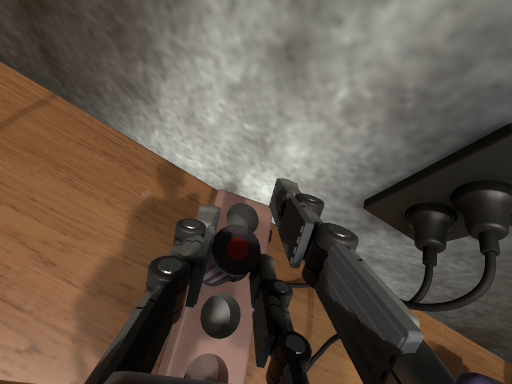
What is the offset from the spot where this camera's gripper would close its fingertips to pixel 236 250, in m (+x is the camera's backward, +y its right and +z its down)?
(-0.010, -0.003, 0.008)

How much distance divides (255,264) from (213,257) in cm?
2.7

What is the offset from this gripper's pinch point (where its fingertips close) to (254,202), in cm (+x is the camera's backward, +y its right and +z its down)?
(-14.2, 0.8, -1.6)

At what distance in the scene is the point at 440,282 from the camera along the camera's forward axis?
319mm

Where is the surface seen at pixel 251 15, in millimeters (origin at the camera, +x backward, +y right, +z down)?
(-164, -3, -116)

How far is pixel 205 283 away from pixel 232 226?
6.7cm

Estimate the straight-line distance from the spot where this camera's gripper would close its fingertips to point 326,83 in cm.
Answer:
12.7

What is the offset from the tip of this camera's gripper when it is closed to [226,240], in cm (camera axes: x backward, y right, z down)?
(-1.1, -0.9, 0.2)

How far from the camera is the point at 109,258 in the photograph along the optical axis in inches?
10.17

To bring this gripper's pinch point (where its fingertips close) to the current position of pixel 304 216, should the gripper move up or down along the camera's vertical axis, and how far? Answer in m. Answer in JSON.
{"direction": "up", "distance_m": 0.019}

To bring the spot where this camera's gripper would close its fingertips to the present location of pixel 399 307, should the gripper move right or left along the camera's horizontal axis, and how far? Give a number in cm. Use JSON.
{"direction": "right", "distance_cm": 4.2}

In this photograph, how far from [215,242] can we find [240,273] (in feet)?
0.078

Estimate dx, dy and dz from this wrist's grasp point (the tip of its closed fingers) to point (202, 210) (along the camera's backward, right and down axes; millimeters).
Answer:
(-3, -22, -17)

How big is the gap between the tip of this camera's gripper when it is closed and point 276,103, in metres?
0.124

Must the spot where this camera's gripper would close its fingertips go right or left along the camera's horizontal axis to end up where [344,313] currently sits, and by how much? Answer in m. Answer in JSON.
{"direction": "right", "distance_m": 0.034}

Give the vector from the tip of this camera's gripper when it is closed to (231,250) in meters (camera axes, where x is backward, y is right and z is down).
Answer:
(-0.009, -0.006, 0.007)

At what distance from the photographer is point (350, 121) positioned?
0.640ft

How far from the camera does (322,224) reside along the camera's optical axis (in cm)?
9.2

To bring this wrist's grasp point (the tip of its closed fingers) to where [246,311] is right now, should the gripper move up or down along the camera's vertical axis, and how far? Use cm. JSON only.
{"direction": "down", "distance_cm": 8.3}

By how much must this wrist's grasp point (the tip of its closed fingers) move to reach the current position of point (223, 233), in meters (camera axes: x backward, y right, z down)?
(-0.012, -0.011, -0.002)
